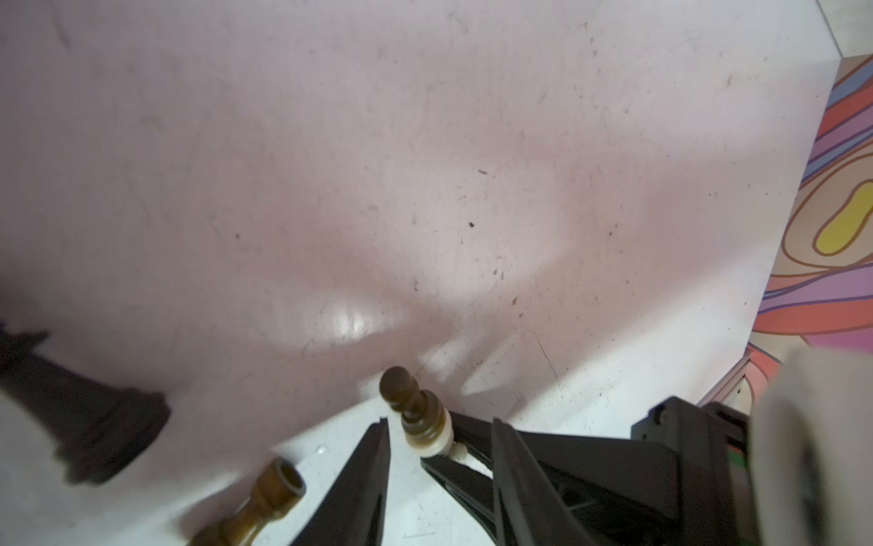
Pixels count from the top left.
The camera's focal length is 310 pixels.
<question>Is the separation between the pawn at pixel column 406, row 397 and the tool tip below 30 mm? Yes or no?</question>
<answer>yes</answer>
